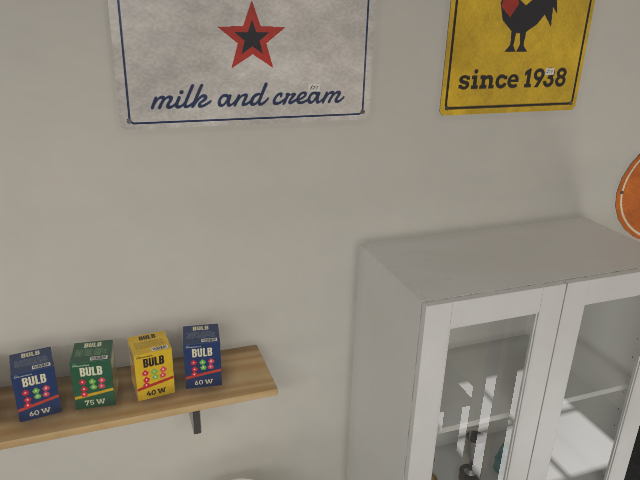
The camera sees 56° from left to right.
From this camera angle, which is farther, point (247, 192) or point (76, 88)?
point (247, 192)

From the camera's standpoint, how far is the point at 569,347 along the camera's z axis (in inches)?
62.28

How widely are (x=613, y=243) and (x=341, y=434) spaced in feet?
3.361

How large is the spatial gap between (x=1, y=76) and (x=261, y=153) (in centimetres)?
59.0

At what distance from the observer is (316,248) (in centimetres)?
165.8

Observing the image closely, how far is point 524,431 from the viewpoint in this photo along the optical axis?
64.88 inches

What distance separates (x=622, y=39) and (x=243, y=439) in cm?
163.8

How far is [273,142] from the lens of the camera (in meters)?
1.502

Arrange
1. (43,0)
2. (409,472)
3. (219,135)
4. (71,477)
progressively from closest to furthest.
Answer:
1. (43,0)
2. (219,135)
3. (409,472)
4. (71,477)

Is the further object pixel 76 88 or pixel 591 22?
pixel 591 22

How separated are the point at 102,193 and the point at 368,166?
68.3 centimetres

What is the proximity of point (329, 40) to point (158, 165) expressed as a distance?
511 millimetres

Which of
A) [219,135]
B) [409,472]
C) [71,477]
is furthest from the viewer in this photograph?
[71,477]

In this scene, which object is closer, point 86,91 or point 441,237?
point 86,91

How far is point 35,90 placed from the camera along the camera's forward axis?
1277 mm

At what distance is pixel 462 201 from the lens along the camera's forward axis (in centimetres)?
176.9

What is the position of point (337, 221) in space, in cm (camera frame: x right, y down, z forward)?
(4.8, -5.1, 164.9)

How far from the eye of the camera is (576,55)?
171.1 cm

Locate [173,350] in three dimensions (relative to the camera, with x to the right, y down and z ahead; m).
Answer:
(-0.398, 0.300, 1.624)

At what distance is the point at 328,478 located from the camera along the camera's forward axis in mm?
2004

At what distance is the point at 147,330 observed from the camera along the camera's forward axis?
1.575 meters

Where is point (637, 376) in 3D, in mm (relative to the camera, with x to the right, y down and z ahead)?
(920, 395, 1731)

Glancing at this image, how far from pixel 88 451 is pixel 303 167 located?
98.1 centimetres
